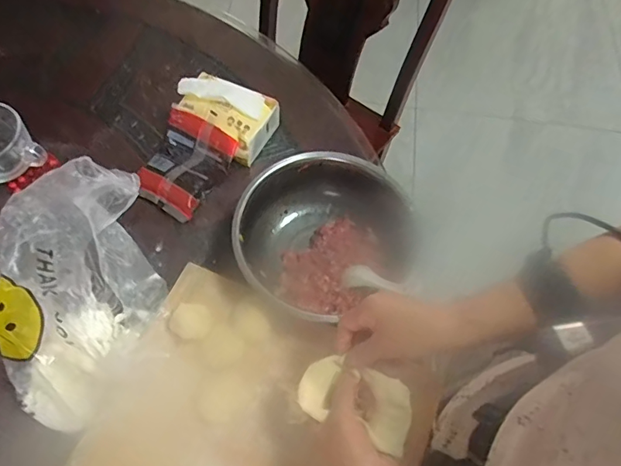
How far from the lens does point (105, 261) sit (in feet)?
1.841

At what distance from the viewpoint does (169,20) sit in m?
0.828

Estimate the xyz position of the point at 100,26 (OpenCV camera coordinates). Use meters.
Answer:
(-0.377, -0.370, 0.799)

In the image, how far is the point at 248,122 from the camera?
2.155 ft

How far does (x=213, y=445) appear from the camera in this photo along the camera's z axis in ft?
1.638

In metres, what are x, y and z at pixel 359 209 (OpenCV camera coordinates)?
(0.066, -0.033, 0.650)

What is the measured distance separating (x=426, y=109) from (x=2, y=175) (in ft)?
4.732

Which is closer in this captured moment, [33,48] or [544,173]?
[33,48]

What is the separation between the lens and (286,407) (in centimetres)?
52.3

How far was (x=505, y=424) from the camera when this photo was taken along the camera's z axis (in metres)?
0.340

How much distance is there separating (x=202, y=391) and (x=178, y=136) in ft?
1.221

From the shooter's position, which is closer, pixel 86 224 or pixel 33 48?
pixel 86 224

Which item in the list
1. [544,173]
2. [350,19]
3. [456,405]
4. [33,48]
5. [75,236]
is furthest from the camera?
[544,173]

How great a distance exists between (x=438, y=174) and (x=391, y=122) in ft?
2.216

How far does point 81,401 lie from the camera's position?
489 millimetres

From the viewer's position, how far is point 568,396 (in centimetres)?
30.6

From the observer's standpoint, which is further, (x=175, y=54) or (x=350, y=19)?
(x=350, y=19)

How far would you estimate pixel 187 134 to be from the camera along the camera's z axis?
2.223 feet

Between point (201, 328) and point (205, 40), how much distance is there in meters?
0.537

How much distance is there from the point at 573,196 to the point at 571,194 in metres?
0.014

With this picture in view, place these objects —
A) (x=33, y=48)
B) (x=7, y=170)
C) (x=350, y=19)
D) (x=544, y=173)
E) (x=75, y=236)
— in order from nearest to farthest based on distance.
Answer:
(x=75, y=236) < (x=7, y=170) < (x=33, y=48) < (x=350, y=19) < (x=544, y=173)

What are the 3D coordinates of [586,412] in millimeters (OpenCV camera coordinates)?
(161, 105, 284)

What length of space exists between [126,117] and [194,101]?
0.482 feet
